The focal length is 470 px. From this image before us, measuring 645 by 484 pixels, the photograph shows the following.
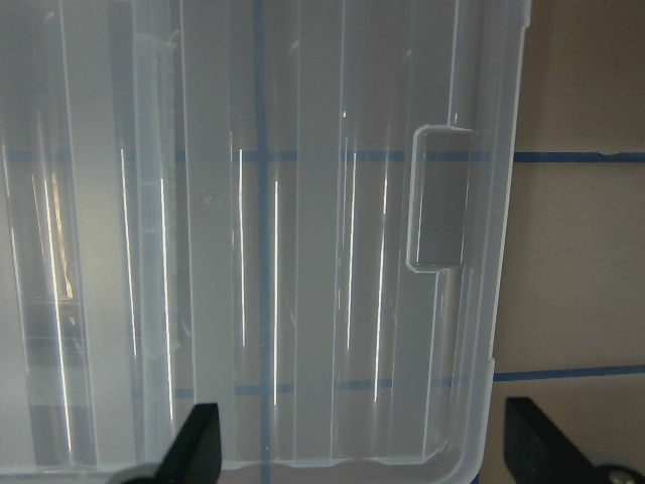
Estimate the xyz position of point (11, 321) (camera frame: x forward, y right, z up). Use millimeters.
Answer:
(446, -299, -76)

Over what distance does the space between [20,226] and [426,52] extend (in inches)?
16.13

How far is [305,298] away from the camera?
1.561 ft

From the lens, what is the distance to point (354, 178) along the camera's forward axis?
45.7cm

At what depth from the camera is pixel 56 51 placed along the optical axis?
0.40 m

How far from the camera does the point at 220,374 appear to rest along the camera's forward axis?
481mm

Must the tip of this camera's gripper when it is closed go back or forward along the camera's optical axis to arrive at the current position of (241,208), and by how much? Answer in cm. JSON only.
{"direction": "forward", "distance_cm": 28.9}

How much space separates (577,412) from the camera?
0.54 meters

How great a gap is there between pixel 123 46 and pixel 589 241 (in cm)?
49.6

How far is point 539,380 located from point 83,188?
1.696 feet

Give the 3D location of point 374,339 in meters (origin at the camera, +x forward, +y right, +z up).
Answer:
(0.494, 0.052, -0.102)

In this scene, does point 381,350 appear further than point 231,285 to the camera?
Yes

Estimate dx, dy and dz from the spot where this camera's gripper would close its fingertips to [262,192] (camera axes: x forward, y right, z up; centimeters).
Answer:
(28.9, -7.1, 10.5)

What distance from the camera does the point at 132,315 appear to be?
1.503ft

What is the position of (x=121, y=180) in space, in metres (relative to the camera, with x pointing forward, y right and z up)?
(0.431, -0.187, 0.056)

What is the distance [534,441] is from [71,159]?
0.43m

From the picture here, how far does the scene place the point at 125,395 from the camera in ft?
1.55

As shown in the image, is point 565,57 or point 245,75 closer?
point 245,75

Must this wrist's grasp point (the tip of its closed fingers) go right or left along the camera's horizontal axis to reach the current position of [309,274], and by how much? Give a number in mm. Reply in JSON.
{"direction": "left", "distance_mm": 27}

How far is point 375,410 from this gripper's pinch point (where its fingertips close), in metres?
0.38

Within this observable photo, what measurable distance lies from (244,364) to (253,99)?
26.3cm

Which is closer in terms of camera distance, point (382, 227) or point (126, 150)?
point (126, 150)

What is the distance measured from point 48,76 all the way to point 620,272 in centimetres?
60.0

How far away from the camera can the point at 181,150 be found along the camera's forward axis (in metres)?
0.43

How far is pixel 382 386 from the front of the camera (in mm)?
507
